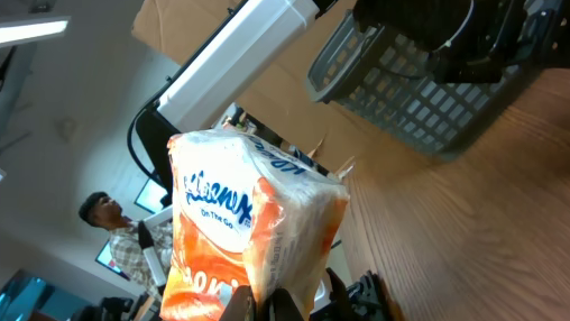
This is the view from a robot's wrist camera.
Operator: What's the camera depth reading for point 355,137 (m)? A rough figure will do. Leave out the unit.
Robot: 1.0
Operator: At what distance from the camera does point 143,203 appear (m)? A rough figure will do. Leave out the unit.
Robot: 3.8
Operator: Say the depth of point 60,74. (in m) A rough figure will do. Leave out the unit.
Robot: 3.3
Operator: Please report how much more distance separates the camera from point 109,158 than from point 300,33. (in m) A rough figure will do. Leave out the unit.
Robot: 3.3
